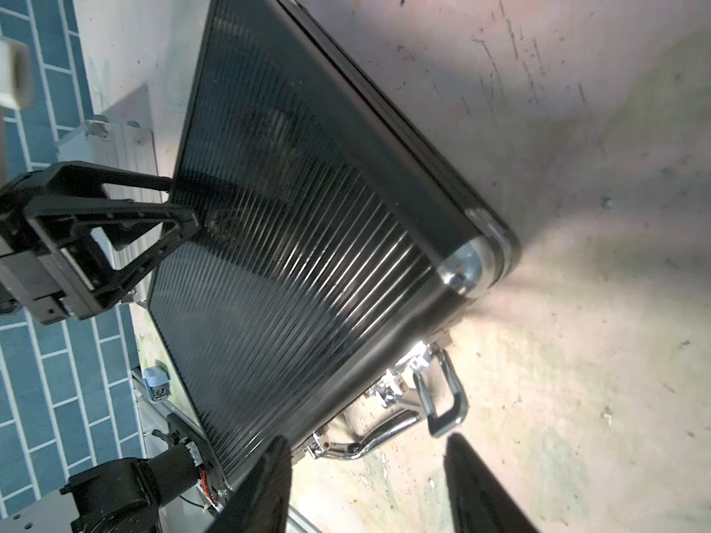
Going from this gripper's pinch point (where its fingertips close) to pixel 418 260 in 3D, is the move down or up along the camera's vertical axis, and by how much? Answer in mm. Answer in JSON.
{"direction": "up", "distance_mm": 54}

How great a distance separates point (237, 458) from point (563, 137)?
295 millimetres

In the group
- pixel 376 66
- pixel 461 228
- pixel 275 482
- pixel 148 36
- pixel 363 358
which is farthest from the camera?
pixel 148 36

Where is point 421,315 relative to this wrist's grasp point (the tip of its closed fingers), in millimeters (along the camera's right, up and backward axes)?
(25, 35, -21)

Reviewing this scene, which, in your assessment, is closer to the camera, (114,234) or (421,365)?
(421,365)

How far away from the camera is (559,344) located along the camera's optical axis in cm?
14.6

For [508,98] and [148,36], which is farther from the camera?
[148,36]

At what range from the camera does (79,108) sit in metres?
0.540

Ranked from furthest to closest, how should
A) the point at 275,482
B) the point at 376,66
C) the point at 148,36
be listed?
the point at 148,36, the point at 376,66, the point at 275,482

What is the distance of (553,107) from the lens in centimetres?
13.4

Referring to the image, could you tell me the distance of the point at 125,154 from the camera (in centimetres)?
36.2

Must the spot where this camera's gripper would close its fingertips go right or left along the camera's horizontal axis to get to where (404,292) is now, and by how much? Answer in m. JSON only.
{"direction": "right", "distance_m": 0.019}

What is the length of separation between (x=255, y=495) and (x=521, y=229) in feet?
0.486

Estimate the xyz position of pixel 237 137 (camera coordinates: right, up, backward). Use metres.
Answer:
(-0.067, 0.069, -0.173)

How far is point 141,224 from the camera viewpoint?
0.205 m

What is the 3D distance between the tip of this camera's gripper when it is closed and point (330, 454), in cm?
16.8

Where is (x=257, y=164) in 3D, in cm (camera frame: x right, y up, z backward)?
(-5.4, 5.2, -16.5)

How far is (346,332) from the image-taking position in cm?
14.2

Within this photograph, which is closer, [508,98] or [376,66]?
[508,98]

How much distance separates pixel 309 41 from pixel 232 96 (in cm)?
5.5

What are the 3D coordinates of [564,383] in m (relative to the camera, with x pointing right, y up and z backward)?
(0.103, -0.054, -0.147)

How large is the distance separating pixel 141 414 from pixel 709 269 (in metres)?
0.857

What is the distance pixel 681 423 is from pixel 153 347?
25.65 inches

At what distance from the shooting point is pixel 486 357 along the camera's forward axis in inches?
6.63

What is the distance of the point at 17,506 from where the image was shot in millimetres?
530

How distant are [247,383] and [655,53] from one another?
261 millimetres

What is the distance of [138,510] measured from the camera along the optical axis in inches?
14.33
